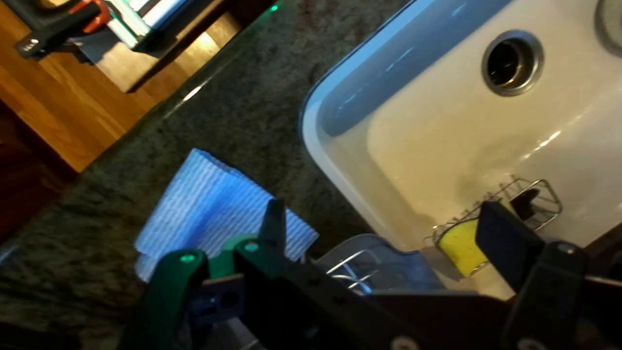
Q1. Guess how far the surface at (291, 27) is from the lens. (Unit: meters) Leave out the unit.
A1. 0.383

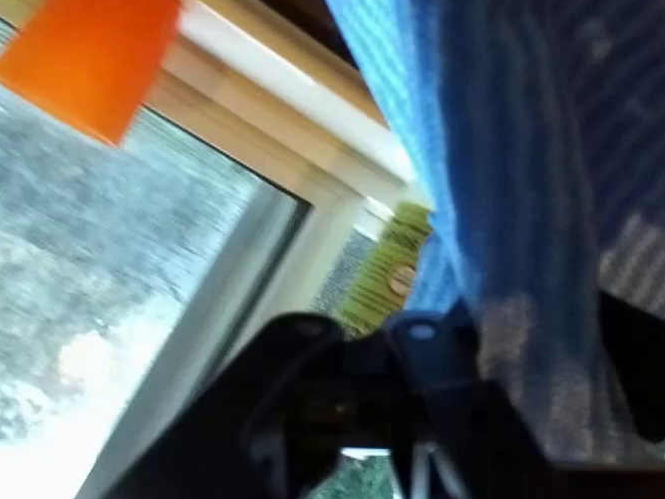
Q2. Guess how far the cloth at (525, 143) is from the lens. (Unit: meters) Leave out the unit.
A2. 0.135

